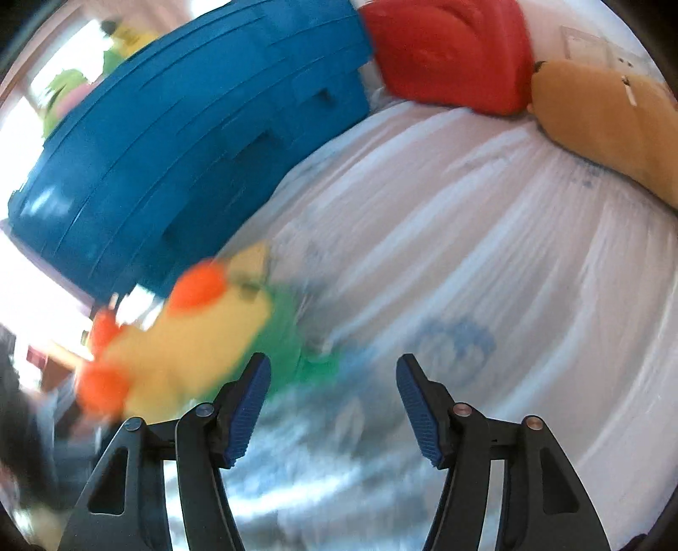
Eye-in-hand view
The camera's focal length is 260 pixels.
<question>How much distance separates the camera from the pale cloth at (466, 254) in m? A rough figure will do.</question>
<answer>0.21 m</answer>
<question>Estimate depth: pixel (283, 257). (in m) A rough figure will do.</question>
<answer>0.30 m</answer>
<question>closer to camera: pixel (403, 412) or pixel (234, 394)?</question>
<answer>pixel (234, 394)</answer>
